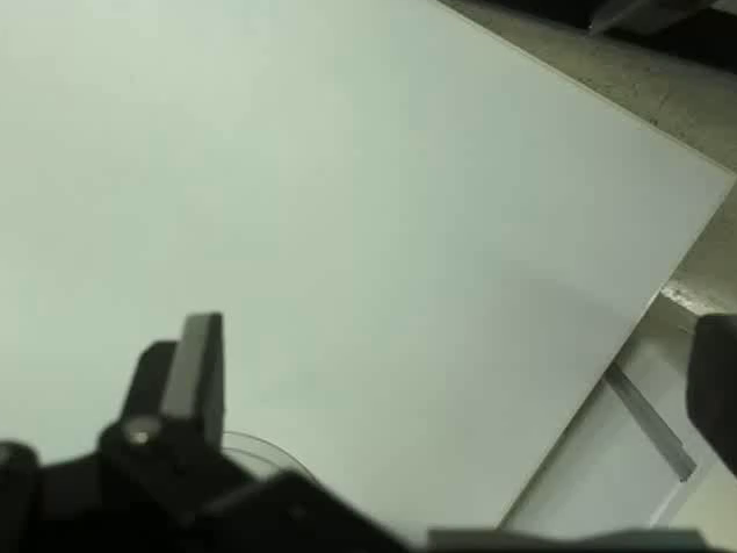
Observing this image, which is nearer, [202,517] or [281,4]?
[202,517]

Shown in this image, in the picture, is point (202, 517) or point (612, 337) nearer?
point (202, 517)

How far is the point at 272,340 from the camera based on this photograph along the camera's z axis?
0.59 metres

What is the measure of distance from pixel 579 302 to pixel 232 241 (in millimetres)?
236

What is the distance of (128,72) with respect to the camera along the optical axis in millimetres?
565

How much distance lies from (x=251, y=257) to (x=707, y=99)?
3.307ft

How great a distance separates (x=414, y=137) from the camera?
56.0 cm

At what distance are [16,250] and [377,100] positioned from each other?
0.28 m

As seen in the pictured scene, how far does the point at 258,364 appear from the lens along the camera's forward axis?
0.60m

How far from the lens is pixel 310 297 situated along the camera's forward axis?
1.917ft

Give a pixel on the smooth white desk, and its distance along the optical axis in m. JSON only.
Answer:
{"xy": [298, 122], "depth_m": 0.564}

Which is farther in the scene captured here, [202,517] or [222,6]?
[222,6]

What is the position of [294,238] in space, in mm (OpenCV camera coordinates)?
(-51, -26, 578)

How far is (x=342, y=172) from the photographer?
56.8cm

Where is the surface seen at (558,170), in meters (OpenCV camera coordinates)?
(0.121, -0.069, 0.558)

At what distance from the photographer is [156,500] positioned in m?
0.10

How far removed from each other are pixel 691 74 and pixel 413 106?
93.7cm

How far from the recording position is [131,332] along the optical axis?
59.9cm
